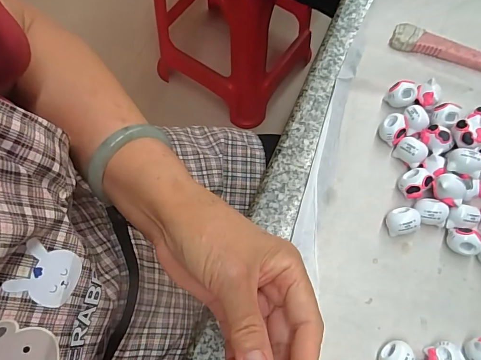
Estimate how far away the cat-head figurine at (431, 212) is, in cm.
28.8
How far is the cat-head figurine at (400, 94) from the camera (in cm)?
31.8
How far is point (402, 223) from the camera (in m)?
0.276
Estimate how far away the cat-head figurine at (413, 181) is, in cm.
29.6
